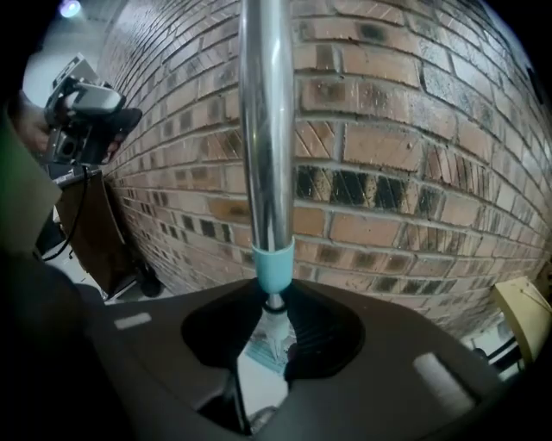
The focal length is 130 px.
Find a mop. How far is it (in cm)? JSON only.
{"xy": [266, 130], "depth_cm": 5.8}
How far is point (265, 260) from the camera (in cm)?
8.0
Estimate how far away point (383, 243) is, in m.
0.18
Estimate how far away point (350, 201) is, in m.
0.17
